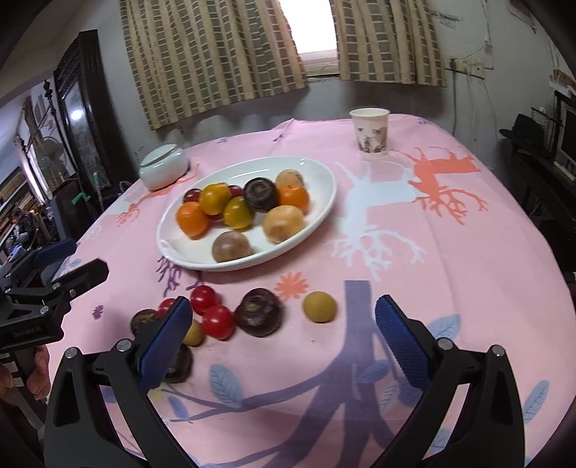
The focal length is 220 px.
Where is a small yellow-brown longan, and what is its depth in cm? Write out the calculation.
Pixel: (319, 306)
Endpoints: (301, 307), (338, 307)
Span in pixels = 338 − 301 = 37 px
Actual span ≈ 2.9 cm
Depth = focal length × actual span / span in pixels = 220 × 2.9 / 37 = 17.2 cm
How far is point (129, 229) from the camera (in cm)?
36.3
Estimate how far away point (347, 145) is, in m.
0.410
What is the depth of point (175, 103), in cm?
89.2
